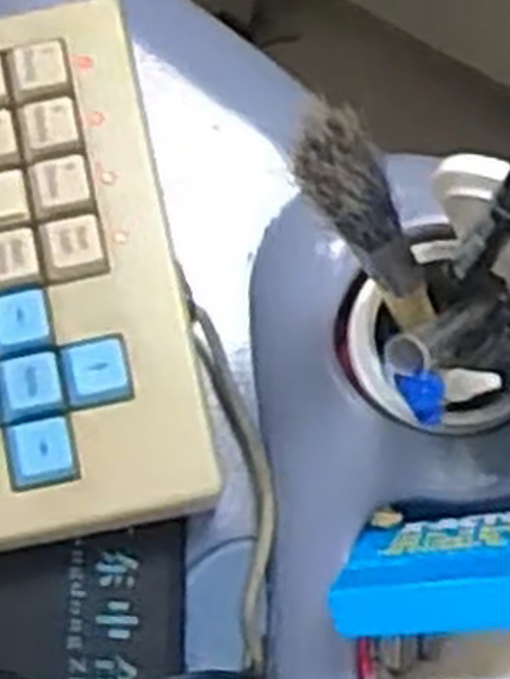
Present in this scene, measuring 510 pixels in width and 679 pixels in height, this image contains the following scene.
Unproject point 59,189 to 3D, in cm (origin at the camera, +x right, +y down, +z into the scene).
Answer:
(-5.7, -4.3, 36.0)

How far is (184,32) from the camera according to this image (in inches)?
16.94

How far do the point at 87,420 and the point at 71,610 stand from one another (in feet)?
0.20

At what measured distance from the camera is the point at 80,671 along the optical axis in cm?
36.2

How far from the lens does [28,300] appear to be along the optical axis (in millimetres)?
352

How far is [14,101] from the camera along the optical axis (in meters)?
0.36

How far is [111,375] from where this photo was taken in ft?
1.14

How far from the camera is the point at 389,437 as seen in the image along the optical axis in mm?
351

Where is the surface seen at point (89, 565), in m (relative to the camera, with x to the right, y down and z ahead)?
(-0.049, 0.067, 0.369)

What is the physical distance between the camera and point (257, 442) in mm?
371

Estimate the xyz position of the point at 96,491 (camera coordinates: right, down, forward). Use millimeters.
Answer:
(-44, 42, 344)

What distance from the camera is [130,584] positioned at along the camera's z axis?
1.213 feet

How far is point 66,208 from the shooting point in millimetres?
358

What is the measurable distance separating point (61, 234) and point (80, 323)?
2.6cm
